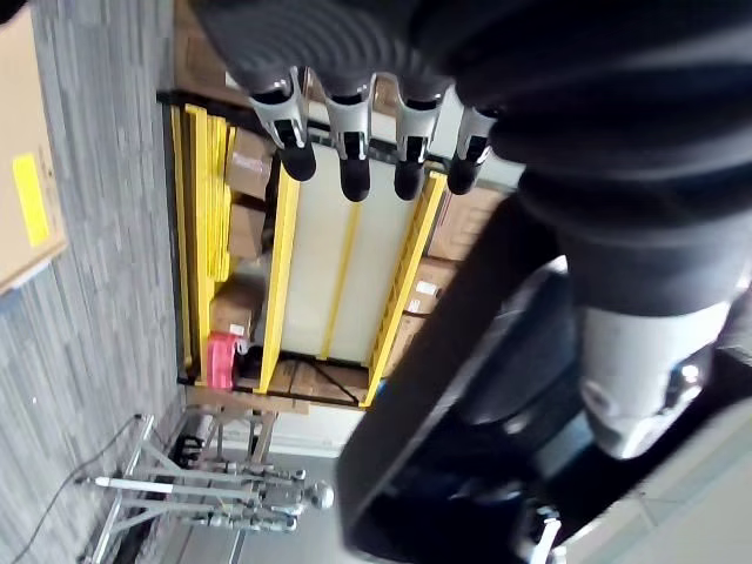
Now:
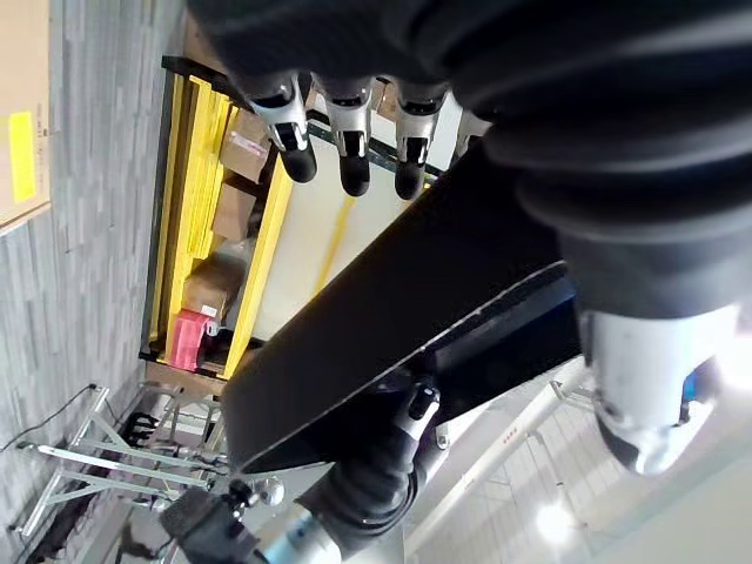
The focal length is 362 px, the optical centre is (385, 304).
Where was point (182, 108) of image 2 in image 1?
[182, 139]
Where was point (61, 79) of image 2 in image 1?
[64, 127]
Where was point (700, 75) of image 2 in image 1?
on the gripper
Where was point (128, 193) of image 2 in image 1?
[144, 227]
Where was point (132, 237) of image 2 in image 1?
[154, 269]
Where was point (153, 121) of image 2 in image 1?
[157, 154]
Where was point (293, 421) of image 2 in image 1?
moved
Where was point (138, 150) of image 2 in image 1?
[147, 185]
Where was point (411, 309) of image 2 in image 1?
moved
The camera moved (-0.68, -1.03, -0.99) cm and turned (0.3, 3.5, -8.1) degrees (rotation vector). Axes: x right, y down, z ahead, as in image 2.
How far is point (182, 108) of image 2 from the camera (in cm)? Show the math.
Match in image 1: (182, 139)
Lens distortion: small
Without the rotation = (182, 139) rotated by (-0.3, -3.5, 8.1) degrees = (179, 106)
Disparity in x = 179 - 182 = -3 px, too small to triangulate
Estimated depth ≈ 164.3 cm
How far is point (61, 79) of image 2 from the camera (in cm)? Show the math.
Match in image 1: (64, 127)
Lens distortion: small
Without the rotation = (64, 127) rotated by (-0.3, -3.5, 8.1) degrees = (54, 72)
Disparity in x = 54 - 61 = -7 px, too small to triangulate
Estimated depth ≈ 103.2 cm
